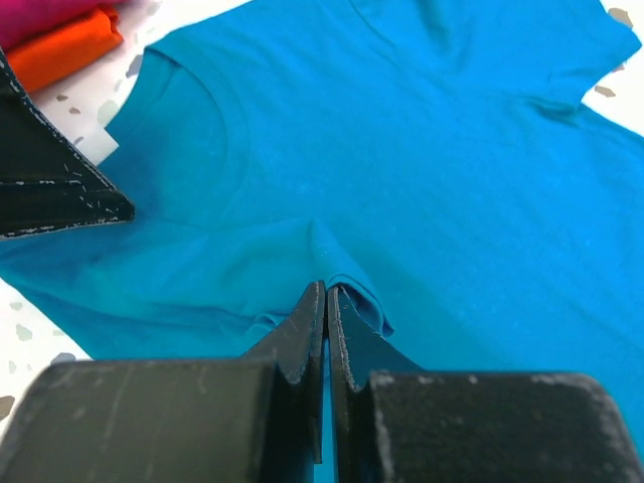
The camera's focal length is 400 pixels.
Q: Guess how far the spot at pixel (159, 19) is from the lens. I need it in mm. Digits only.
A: 299
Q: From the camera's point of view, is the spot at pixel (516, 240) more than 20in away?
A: no
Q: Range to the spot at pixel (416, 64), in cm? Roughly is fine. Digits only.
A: 27
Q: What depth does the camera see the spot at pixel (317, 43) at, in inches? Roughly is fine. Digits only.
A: 11
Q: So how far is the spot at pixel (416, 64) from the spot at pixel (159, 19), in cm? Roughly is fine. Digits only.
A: 20
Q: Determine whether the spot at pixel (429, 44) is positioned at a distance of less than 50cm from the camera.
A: yes
